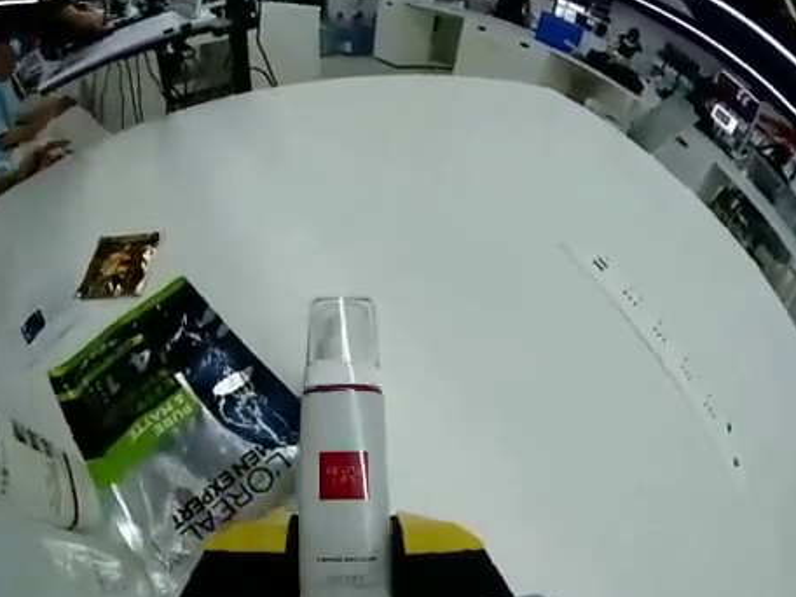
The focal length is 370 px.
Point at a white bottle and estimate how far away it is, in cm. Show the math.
Position in the image: (341, 475)
Endpoints: (300, 469), (387, 466)
Apparent size = sqrt((387 - 300)^2 + (469 - 466)^2) = 87 px
True size: about 2.8 cm
Depth = focal length * true size / apparent size = 370 * 2.8 / 87 = 11.9 cm
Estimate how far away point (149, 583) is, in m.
0.13
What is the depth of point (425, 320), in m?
0.22
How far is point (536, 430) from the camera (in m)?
0.19
